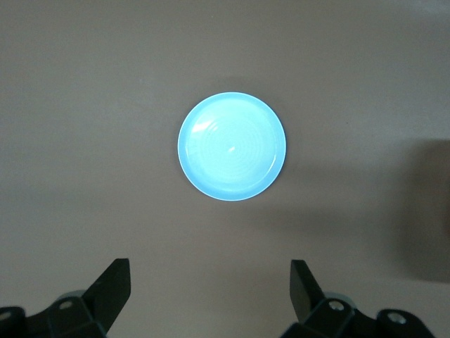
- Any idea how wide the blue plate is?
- About 7.3 inches.
